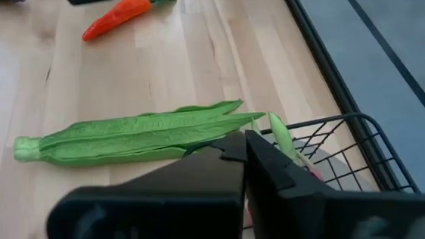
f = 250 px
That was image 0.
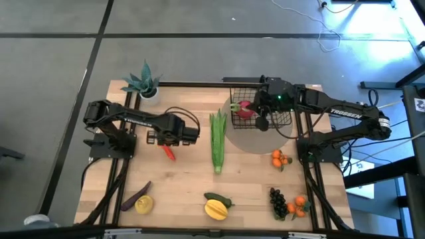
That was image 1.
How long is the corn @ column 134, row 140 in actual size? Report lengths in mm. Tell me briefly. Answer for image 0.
At its longest, the corn @ column 134, row 140 measures roughly 311 millimetres.
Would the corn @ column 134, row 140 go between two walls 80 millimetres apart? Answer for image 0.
Yes.
